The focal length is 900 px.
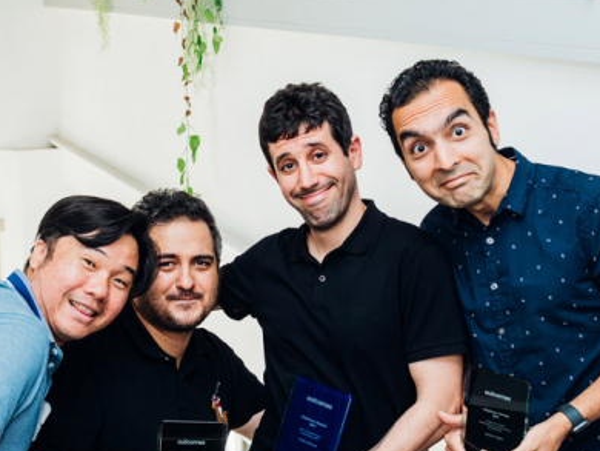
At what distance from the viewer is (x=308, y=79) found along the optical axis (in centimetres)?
403

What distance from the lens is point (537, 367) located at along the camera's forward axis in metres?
1.75

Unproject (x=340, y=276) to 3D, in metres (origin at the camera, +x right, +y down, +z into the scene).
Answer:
(0.09, 0.11, 1.92)

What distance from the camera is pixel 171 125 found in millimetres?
5406

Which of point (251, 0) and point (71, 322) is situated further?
point (251, 0)

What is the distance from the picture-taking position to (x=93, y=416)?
6.18 ft

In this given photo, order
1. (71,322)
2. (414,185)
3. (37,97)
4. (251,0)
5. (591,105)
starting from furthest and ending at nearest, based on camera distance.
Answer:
(37,97)
(251,0)
(414,185)
(591,105)
(71,322)

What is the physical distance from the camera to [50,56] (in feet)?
24.8

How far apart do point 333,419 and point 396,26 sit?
1.70m

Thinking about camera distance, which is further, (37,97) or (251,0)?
(37,97)

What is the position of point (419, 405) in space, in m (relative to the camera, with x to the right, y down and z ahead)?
(0.24, 0.36, 1.81)

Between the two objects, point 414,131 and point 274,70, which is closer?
point 414,131

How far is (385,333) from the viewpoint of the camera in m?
1.85

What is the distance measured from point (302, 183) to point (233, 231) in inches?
115

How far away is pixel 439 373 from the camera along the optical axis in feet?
5.95

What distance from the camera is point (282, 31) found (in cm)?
410

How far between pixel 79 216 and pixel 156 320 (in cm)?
33

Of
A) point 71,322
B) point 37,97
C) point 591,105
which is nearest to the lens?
point 71,322

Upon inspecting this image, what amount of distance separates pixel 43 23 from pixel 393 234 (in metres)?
6.24

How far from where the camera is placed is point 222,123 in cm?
482

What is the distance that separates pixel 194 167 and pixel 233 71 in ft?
2.57

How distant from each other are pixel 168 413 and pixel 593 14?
1440mm

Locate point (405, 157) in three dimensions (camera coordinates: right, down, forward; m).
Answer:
(0.21, -0.14, 1.88)
